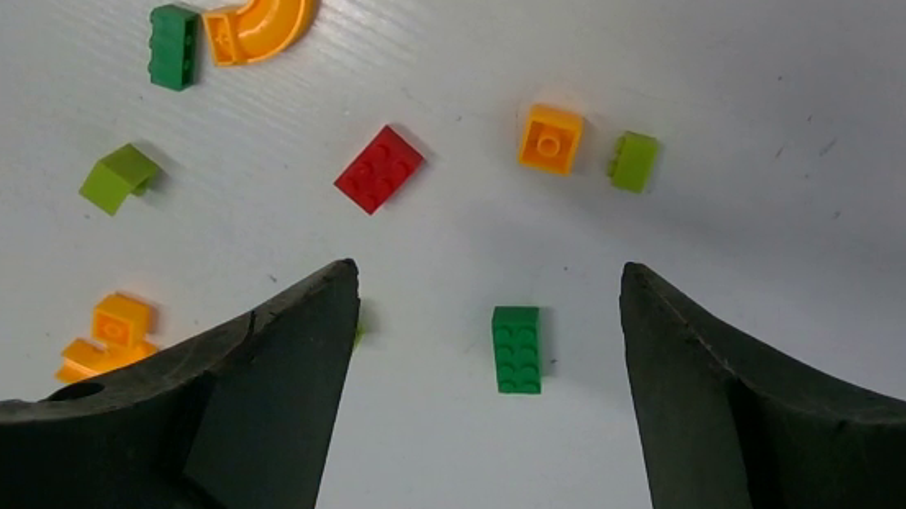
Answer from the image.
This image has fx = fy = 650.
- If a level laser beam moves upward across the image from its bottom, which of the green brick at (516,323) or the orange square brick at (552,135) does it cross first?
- The green brick
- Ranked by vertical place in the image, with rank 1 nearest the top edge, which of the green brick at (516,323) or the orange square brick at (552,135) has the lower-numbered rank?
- The orange square brick
